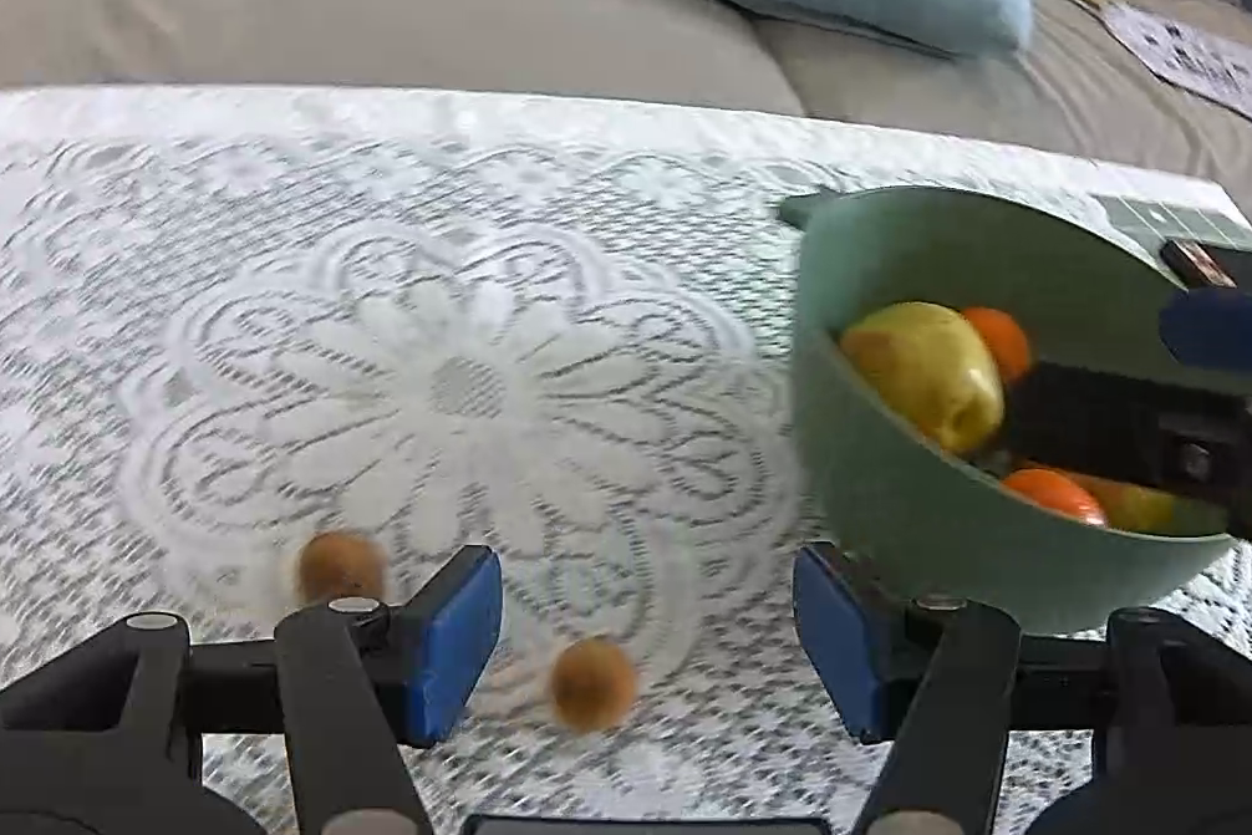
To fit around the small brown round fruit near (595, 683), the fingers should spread 24 millimeters.
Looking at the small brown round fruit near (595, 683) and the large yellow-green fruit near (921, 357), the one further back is the large yellow-green fruit.
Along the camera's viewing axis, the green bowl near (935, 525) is 250 millimeters out.
